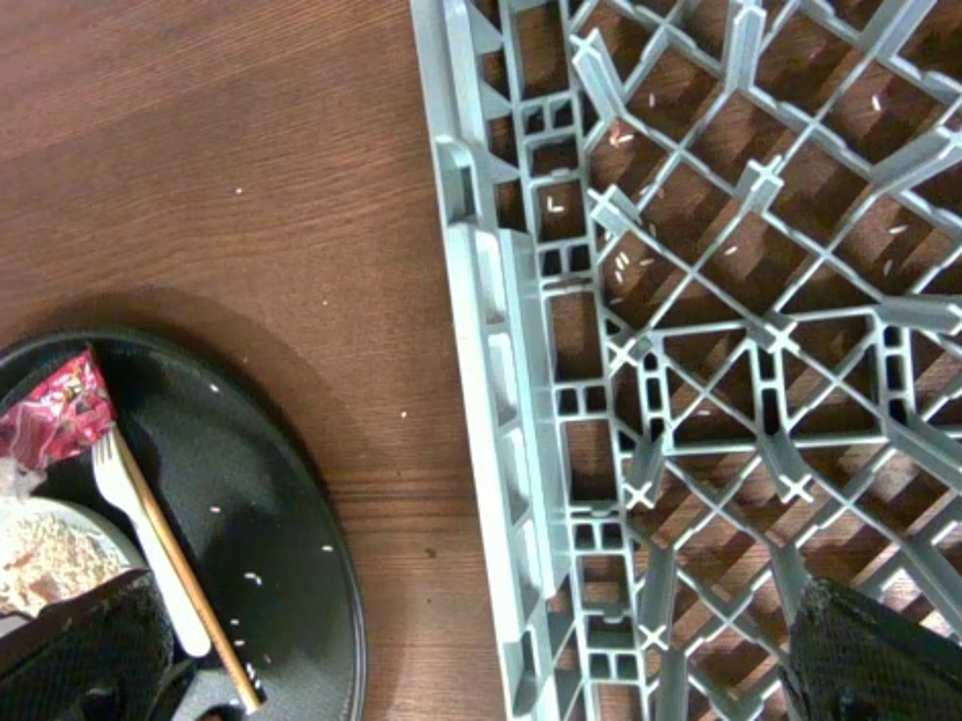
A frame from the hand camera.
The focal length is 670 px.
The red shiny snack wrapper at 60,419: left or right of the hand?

left

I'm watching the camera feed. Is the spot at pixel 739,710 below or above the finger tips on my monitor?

below

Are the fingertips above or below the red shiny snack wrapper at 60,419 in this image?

below

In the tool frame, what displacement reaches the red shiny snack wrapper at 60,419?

left 272 mm, then down 137 mm, then forward 298 mm

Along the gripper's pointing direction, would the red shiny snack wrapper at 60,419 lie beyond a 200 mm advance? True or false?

true

